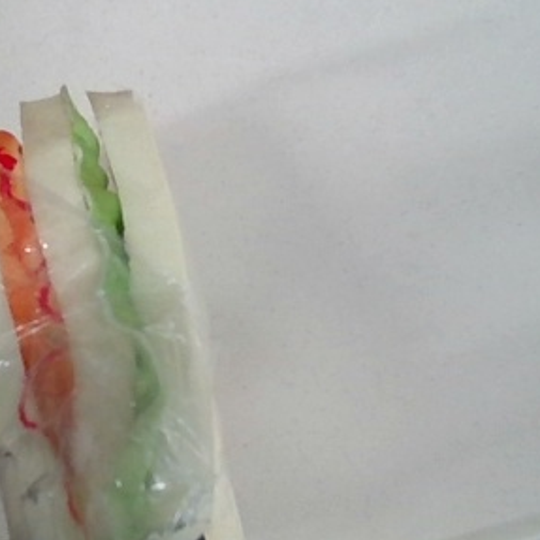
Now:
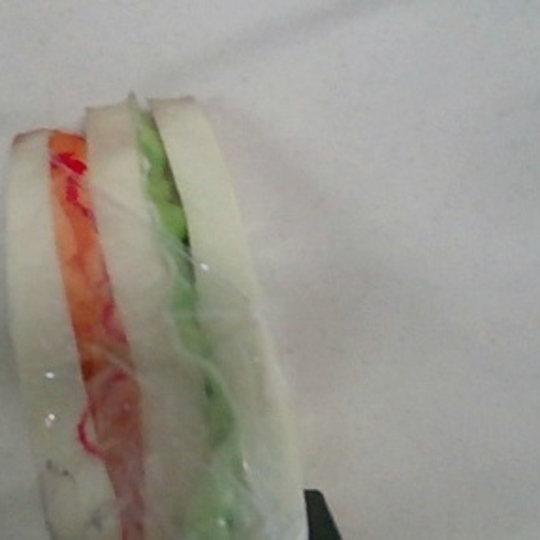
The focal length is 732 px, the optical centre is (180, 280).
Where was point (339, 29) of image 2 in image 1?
[292, 146]
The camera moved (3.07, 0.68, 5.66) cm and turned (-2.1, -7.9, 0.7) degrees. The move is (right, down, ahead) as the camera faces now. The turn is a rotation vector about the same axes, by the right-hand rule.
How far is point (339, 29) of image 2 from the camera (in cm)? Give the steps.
Same point in image 1: (292, 146)
Lens distortion: small
With the camera's turn undone = (292, 146) rotated by (2.1, 7.9, -0.7) degrees = (398, 111)
Disparity in y = 111 - 29 = 82 px
Pixels from centre = 111 - 280 = -169 px
Depth = (focal length * move down - pixels from centre * move ahead) / disparity = (732 * 0.68 - (-169) * 5.66) / 82 = (497.76 - (-956.54)) / 82 = 1454.3 / 82 = 17.7 cm
